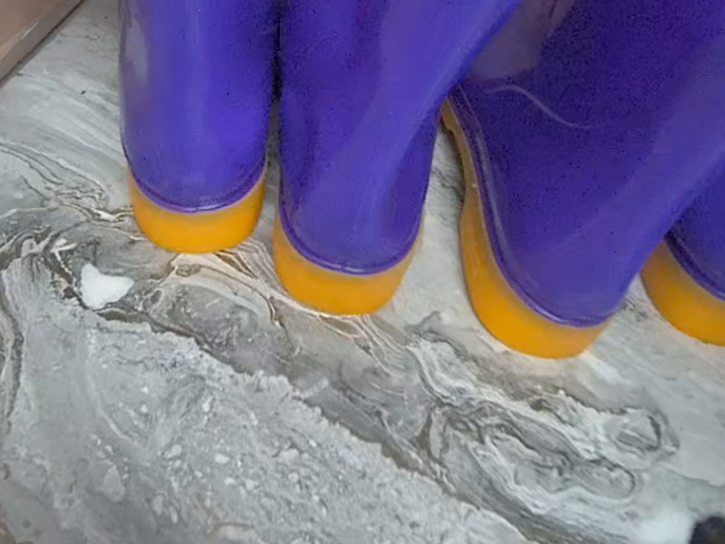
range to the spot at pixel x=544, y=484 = 257mm.
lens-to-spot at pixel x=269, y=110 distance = 271mm.
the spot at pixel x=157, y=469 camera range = 234mm.
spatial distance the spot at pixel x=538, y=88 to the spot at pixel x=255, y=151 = 117mm.
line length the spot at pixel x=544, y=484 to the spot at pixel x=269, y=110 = 159mm.
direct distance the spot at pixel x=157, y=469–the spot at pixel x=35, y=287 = 83mm.
